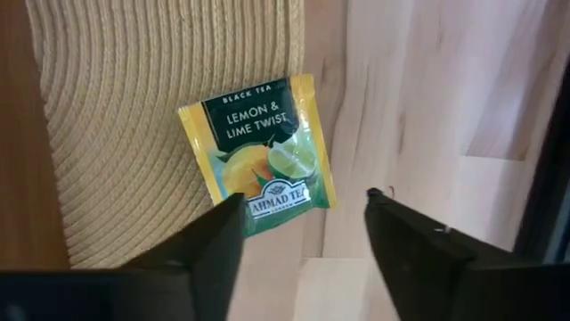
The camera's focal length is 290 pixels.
How far is the yellow-green tea sachet at pixel (254, 132) from where the fingertips are? Round it.
=> 5 cm
